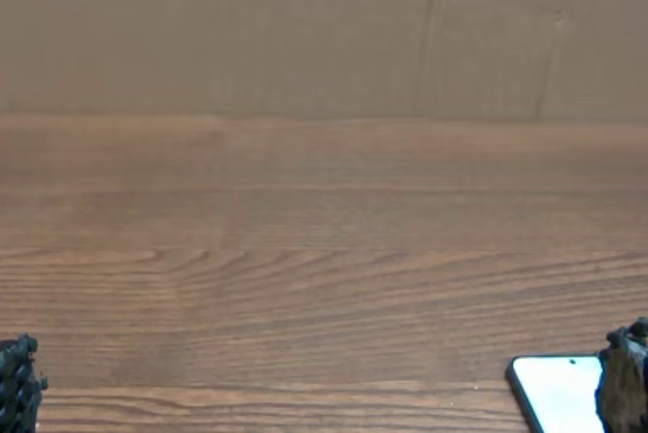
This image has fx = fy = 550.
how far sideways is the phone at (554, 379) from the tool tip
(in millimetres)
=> right by 142 millimetres
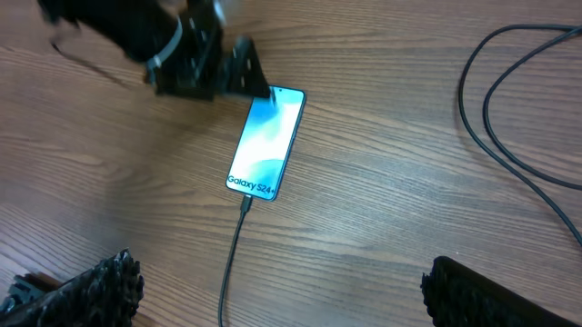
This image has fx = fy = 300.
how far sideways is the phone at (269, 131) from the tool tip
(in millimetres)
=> left by 28 millimetres
